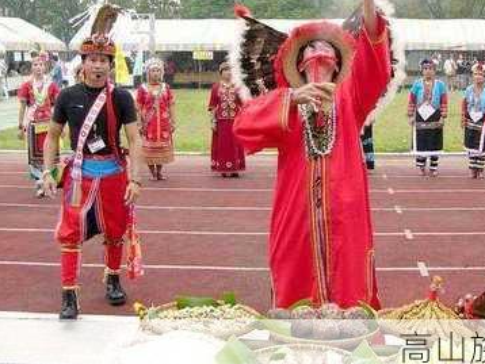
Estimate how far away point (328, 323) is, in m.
2.611
